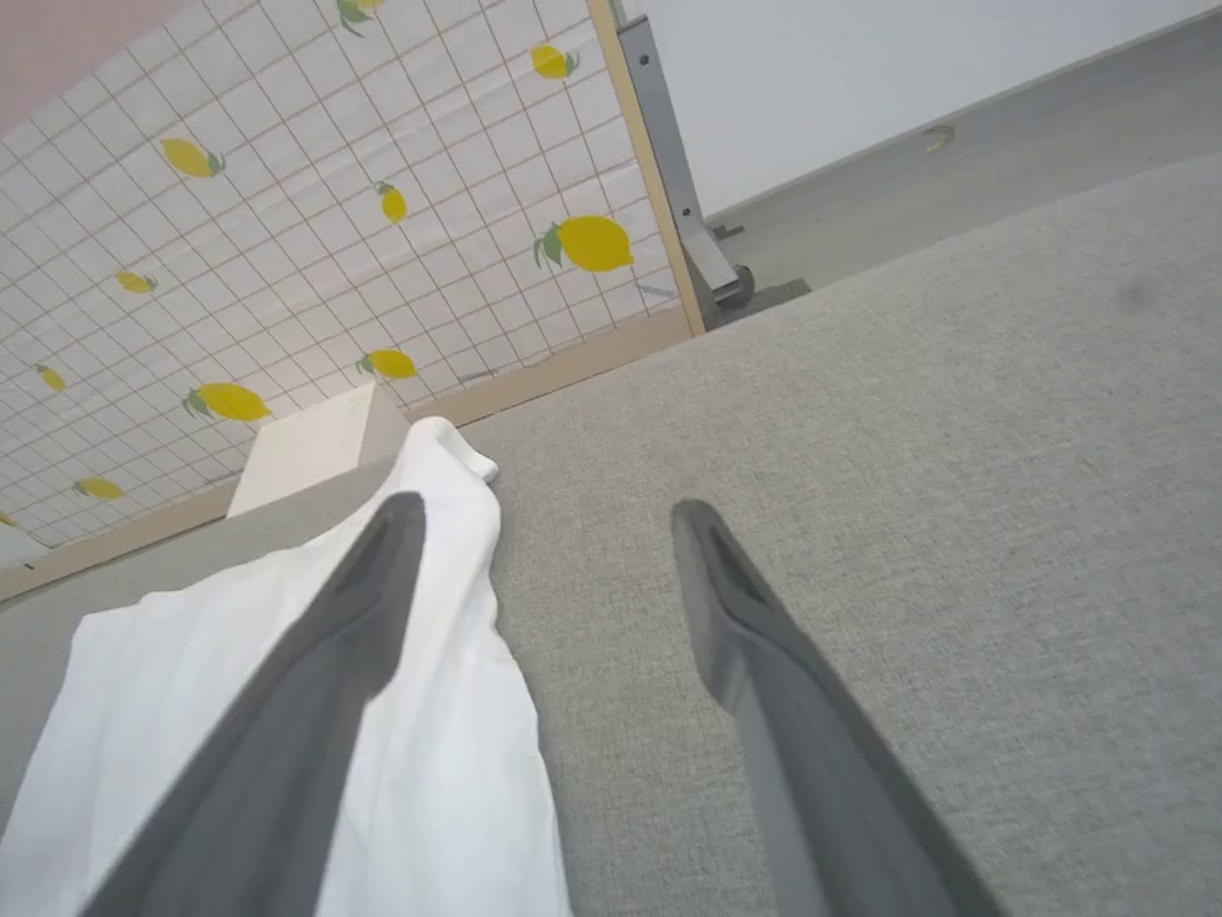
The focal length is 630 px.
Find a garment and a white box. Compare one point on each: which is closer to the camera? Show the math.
Garment: at (449, 832), depth ≈ 20.4 cm
White box: at (341, 434), depth ≈ 88.2 cm
Comparison: 20.4 < 88.2
Closer to the camera: garment
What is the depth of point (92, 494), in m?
1.103
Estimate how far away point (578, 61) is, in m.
0.659
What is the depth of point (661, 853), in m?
0.183
